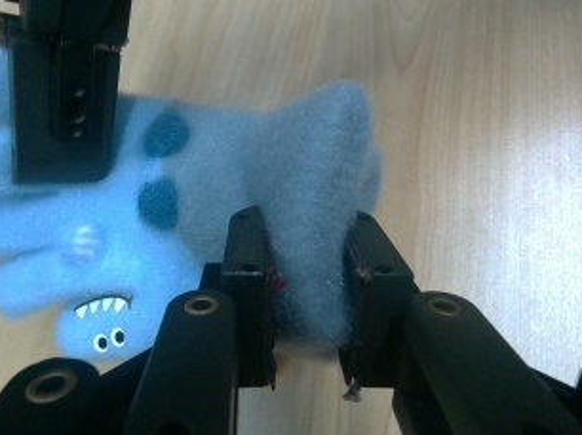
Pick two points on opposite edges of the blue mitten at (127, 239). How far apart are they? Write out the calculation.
True size ≈ 6.8 cm
Edge pixels: (114, 355), (145, 97)
Size in pixels = √((145 − 114)² + (355 − 97)²) = 260 px
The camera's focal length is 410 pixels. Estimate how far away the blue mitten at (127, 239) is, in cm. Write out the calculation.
Distance = focal length × true size ÷ size in pixels = 410 × 6.8 ÷ 260 = 10.7 cm
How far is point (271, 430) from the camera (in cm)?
15.9
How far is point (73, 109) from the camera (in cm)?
9.6
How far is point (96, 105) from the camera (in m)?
0.09
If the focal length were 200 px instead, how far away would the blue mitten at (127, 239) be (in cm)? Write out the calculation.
Distance = focal length × true size ÷ size in pixels = 200 × 6.8 ÷ 260 = 5.2 cm
